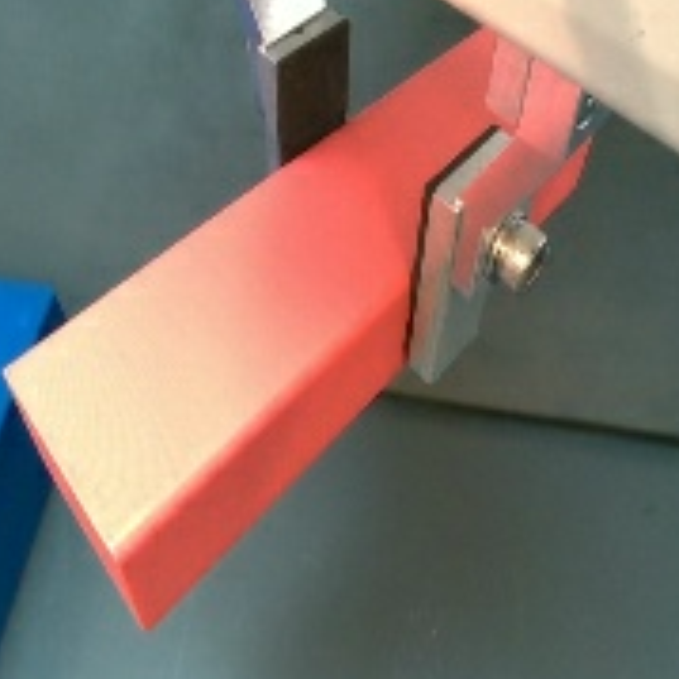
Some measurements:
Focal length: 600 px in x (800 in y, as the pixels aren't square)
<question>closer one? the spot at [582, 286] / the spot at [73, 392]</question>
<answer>spot at [73, 392]</answer>
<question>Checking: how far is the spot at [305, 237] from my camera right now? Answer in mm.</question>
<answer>133</answer>
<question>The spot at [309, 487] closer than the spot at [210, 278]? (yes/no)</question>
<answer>no</answer>
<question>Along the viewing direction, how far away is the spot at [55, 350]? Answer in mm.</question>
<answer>114</answer>
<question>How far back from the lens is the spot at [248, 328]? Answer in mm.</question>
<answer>120</answer>
